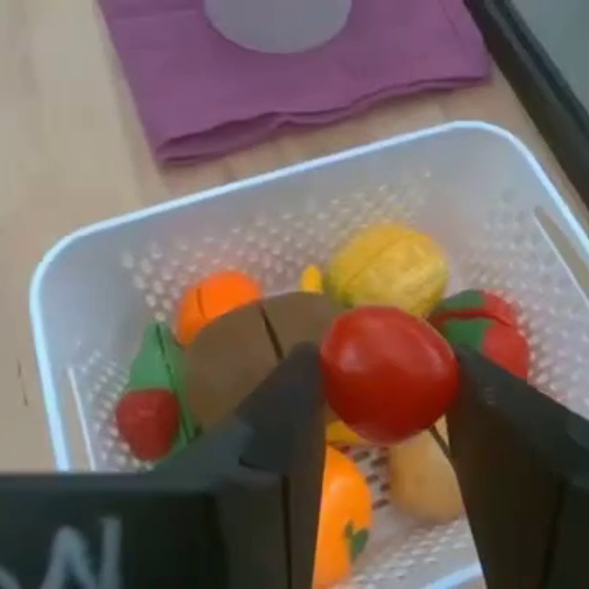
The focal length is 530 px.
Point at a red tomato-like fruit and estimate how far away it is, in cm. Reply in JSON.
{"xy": [386, 357], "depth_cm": 9.8}
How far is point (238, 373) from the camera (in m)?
0.17
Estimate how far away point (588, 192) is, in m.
0.31
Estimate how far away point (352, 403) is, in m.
0.10
